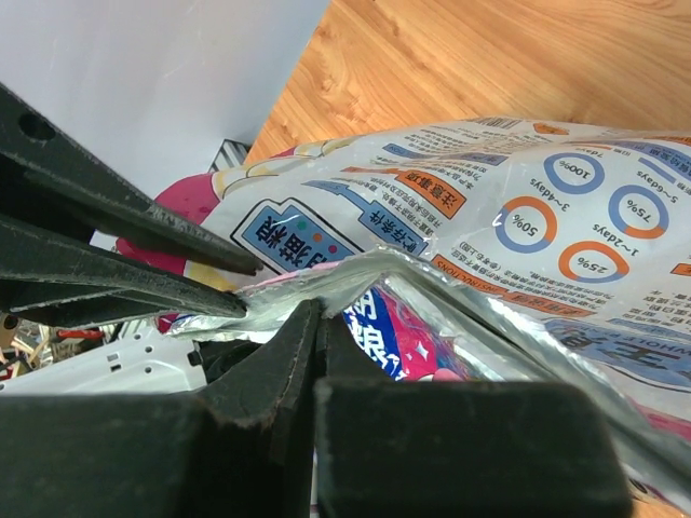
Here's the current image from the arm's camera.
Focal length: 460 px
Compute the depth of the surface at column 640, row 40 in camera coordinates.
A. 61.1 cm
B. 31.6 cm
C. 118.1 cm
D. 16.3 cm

B

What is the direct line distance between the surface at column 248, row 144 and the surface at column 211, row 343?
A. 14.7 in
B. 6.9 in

A

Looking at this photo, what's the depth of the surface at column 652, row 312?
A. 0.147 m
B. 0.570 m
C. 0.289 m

A

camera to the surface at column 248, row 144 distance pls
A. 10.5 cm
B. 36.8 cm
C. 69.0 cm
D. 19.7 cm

C

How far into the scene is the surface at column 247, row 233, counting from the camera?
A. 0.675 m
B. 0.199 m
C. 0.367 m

B

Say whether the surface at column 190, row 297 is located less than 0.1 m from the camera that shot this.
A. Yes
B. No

B

